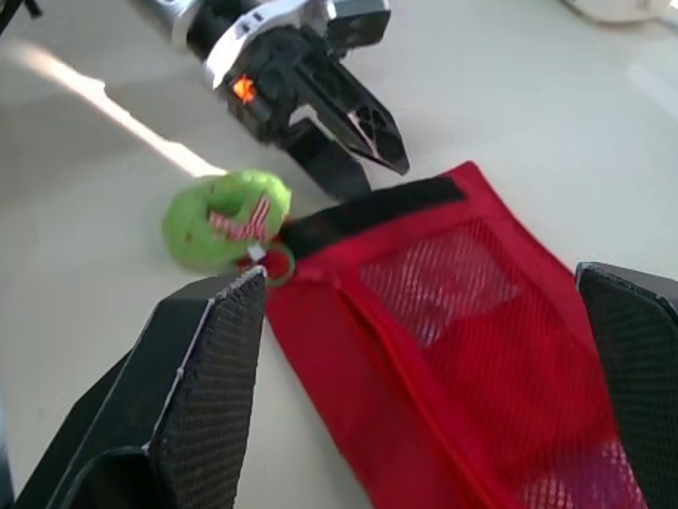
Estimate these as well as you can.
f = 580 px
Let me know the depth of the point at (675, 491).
0.071 metres

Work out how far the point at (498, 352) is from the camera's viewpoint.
0.312 metres

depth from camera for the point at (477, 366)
0.304 metres

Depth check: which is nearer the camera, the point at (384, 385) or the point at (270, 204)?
the point at (384, 385)

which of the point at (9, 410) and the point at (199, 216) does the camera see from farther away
the point at (199, 216)

